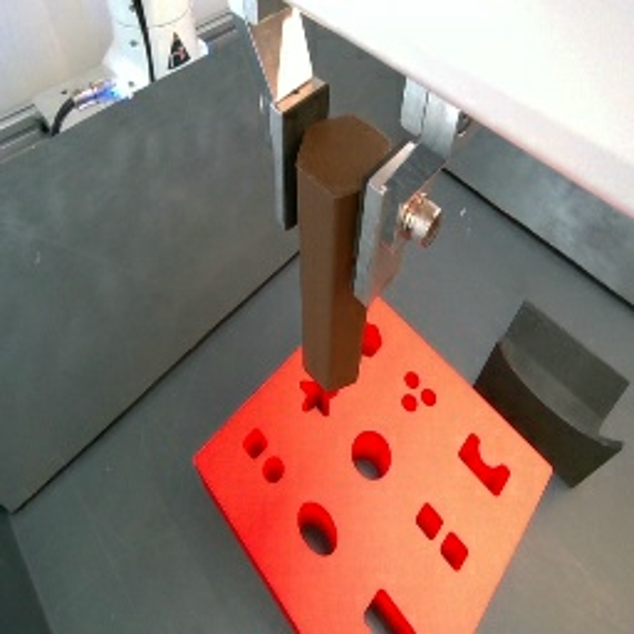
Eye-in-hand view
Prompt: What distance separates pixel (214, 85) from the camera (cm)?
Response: 45 cm

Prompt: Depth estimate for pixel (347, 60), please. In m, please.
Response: 0.55 m

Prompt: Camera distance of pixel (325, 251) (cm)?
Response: 14 cm

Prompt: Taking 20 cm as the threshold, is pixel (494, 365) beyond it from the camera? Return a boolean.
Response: true

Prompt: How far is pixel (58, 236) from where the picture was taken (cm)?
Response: 37 cm

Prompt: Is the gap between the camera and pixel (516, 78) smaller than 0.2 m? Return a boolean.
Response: true

